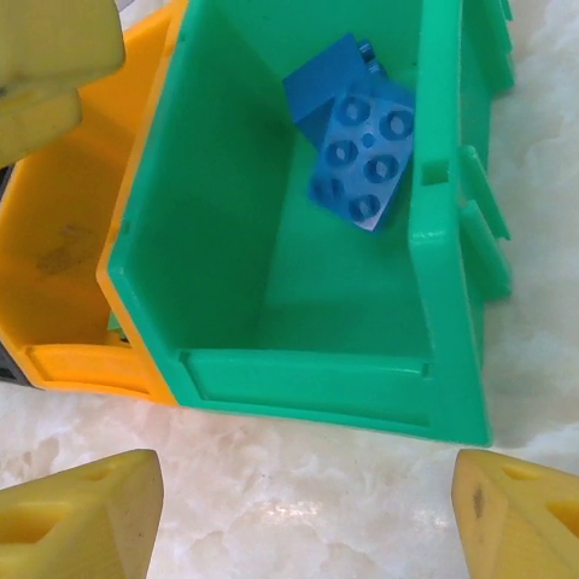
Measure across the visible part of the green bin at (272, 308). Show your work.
Real size: about 12.8 cm
Edges: (137, 176), (504, 224)
Size in the image = sqrt((504 - 137)^2 + (224 - 176)^2) = 370 px
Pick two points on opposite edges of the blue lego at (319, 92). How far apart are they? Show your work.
Real size: about 4.4 cm
Edges: (294, 121), (366, 41)
Size in the image = sqrt((366 - 294)^2 + (121 - 41)^2) = 108 px
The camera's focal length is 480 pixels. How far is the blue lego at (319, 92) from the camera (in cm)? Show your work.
Distance from the camera = focal length * real size / size in the image = 480 * 4.4 / 108 = 19.6 cm
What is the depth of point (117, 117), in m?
0.29
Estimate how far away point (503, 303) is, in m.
0.17
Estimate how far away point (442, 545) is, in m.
0.15
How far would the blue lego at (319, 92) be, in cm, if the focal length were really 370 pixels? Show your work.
Distance from the camera = focal length * real size / size in the image = 370 * 4.4 / 108 = 15.1 cm
